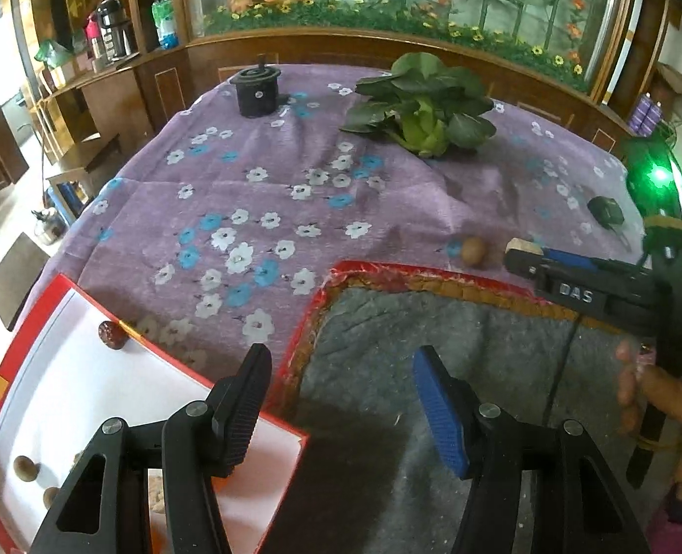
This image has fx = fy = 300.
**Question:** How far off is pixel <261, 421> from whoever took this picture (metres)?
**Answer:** The depth is 0.161 metres.

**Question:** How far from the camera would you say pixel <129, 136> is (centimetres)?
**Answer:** About 108.9 centimetres.

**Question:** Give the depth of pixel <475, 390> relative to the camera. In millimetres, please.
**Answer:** That's 177 millimetres.

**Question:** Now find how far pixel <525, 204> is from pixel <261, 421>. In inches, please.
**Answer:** 13.4 inches

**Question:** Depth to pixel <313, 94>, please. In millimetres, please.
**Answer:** It's roughly 421 millimetres from the lens.

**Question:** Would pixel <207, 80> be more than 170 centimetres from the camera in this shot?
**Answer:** No.

